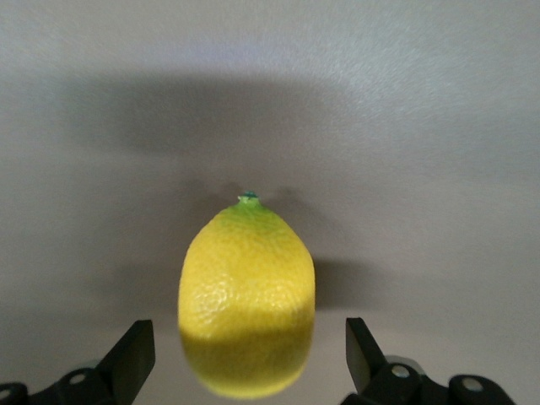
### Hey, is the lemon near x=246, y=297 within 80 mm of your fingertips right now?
yes

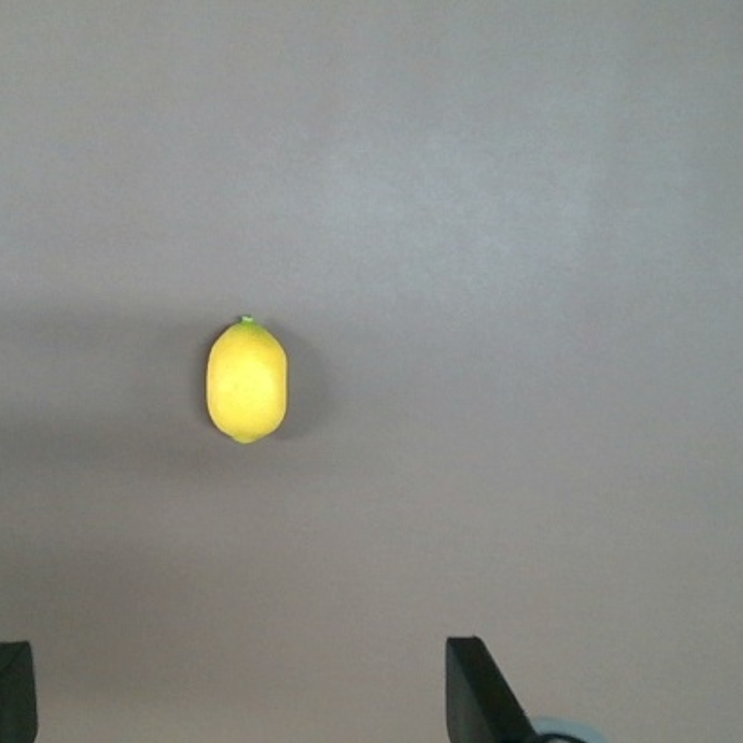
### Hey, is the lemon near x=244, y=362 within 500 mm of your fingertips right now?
yes

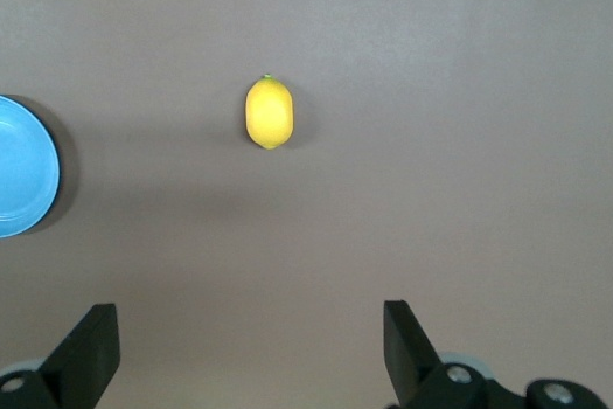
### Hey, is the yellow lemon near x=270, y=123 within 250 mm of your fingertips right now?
no

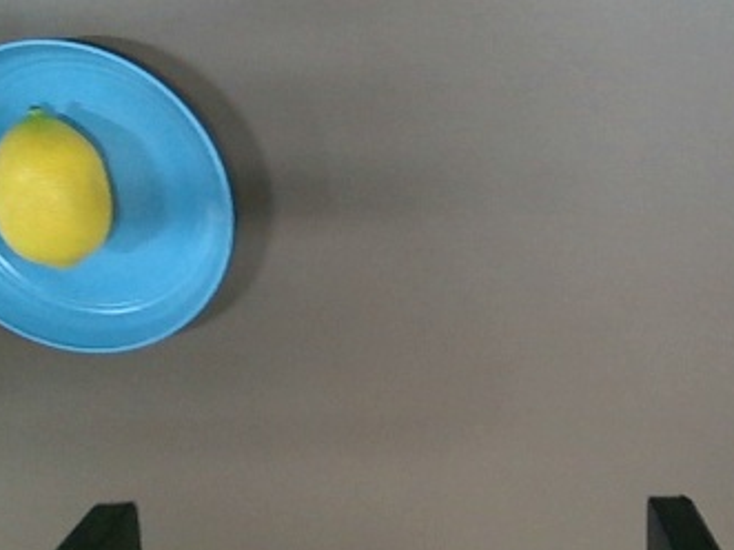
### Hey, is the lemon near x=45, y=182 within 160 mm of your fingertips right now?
no

